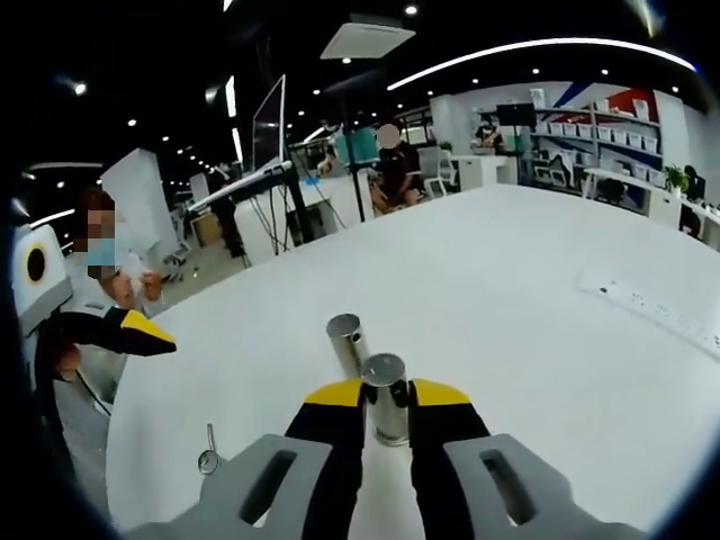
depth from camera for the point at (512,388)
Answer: 13.1 cm
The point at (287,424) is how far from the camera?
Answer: 13.6 cm
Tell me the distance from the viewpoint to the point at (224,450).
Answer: 11.1 cm
